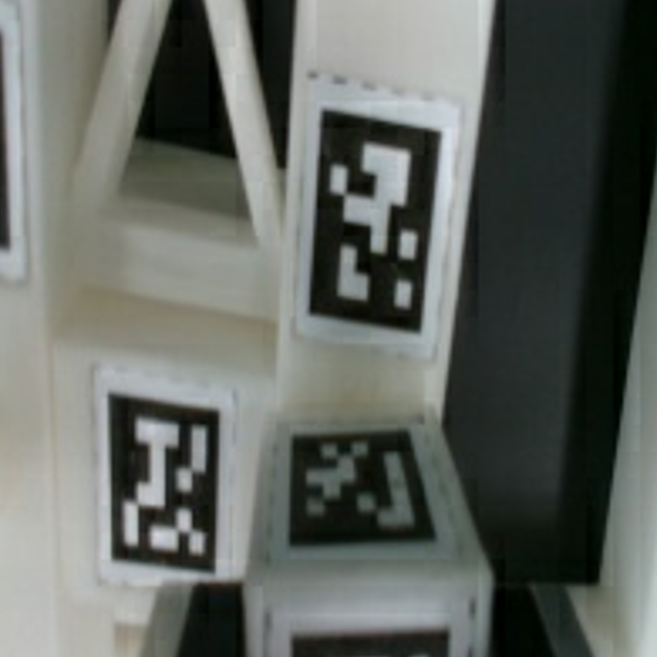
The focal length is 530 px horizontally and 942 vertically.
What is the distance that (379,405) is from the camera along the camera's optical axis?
0.115 m

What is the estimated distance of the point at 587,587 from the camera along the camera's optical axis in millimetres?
221

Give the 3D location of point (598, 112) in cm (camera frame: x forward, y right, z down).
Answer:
(18.5, 9.3, -4.2)

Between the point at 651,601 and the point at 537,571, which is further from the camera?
the point at 537,571

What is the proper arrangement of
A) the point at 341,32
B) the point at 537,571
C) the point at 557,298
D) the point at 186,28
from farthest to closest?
the point at 537,571 → the point at 557,298 → the point at 186,28 → the point at 341,32

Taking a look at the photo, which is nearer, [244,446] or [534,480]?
[244,446]

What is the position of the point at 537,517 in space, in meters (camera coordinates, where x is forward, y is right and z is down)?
(0.217, 0.085, 0.043)

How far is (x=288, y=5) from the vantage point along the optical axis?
175 mm

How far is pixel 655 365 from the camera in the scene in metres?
0.190

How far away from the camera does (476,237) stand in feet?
0.634

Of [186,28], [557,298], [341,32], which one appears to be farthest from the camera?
[557,298]

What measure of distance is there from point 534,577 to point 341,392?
0.480 feet

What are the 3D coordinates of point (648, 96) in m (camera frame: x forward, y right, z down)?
(0.185, 0.110, -0.045)

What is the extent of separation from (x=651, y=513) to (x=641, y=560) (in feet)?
0.038

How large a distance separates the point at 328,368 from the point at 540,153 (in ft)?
0.369

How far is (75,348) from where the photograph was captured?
114mm

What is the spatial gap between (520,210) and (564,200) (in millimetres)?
15

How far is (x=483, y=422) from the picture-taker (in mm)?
208

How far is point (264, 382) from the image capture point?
116 millimetres

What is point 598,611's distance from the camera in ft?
0.701

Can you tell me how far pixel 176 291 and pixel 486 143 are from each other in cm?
11.5

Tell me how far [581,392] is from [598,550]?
0.043 m

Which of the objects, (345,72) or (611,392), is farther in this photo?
(611,392)
